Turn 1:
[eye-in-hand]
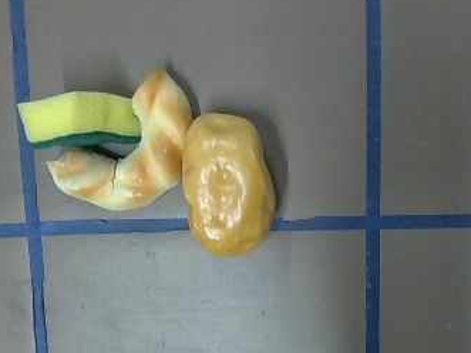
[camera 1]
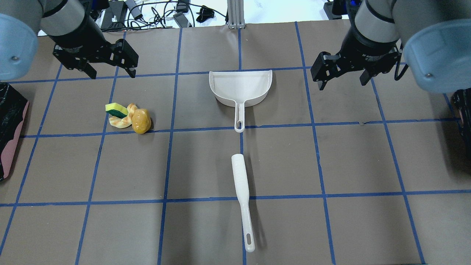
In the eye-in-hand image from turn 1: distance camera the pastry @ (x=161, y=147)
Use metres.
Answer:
0.438
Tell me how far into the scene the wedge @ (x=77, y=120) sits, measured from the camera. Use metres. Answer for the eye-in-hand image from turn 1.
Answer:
0.417
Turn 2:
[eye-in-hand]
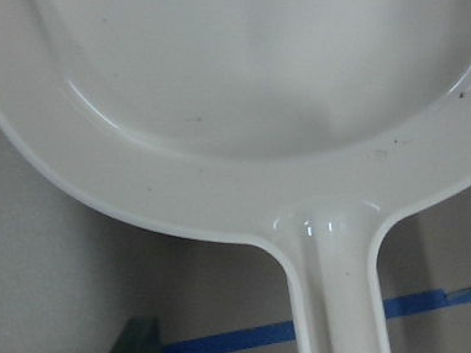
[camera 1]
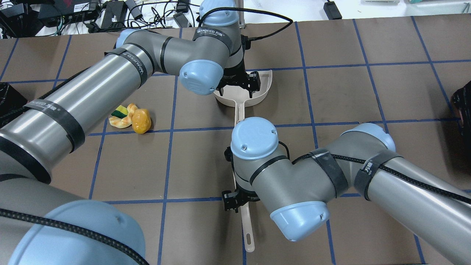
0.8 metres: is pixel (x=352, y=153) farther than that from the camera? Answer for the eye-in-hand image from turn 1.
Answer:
No.
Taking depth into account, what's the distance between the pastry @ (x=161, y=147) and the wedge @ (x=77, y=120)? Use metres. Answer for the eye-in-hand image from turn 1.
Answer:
0.054
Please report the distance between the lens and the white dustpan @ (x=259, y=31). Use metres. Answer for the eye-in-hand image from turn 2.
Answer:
0.237
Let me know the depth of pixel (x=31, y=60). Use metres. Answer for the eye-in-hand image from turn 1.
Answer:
0.474
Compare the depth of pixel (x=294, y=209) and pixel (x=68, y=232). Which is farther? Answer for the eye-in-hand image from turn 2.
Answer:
pixel (x=68, y=232)
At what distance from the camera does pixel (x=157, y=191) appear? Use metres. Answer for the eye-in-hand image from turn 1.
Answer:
0.446
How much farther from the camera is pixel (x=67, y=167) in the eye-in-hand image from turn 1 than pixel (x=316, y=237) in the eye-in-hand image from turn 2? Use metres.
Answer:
0.235
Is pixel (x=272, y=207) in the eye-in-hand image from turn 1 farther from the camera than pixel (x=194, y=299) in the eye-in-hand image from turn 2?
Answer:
Yes.
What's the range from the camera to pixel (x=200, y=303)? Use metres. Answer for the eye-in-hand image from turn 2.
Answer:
0.258
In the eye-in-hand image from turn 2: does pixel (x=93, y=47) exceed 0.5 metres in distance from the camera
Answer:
No.
